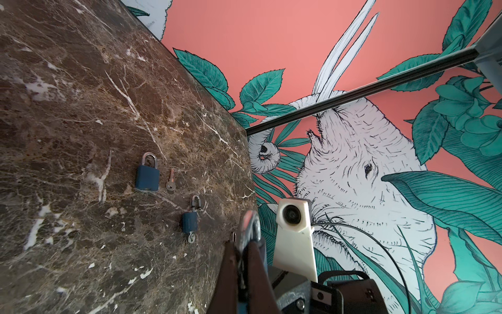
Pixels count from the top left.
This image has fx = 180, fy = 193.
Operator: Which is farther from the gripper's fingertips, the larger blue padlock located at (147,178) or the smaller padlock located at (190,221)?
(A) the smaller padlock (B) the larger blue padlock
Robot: (A) the smaller padlock
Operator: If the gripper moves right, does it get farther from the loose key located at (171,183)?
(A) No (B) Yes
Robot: (B) Yes
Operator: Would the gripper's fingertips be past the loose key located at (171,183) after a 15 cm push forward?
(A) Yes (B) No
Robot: (B) No
